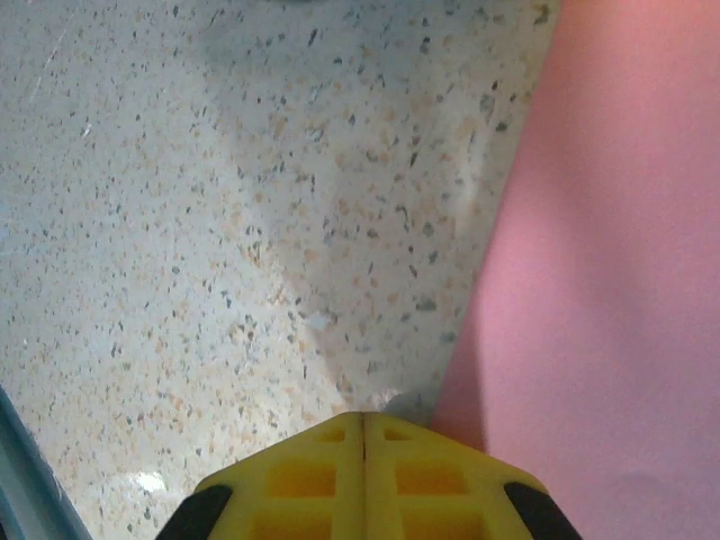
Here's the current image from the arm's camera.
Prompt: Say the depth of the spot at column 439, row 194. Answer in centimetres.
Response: 9.1 cm

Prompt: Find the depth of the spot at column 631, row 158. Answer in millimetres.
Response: 72 mm

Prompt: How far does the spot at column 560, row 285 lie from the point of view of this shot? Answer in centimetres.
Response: 7.7 cm

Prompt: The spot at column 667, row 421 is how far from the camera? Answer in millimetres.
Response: 66 mm

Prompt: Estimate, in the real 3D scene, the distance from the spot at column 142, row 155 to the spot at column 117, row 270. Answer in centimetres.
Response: 4.4 cm

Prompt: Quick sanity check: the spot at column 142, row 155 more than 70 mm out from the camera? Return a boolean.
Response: true

